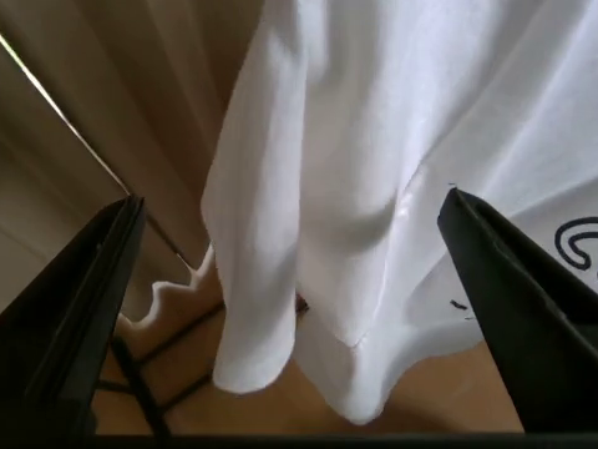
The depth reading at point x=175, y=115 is 814 mm.
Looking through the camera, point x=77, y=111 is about 646 mm away.
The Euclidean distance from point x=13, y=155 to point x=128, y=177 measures 216 mm.
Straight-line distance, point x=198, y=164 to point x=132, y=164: 183 mm.
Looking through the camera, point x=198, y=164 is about 970 mm away.
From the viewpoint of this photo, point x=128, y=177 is 825 mm away.
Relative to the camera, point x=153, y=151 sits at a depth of 865 mm.
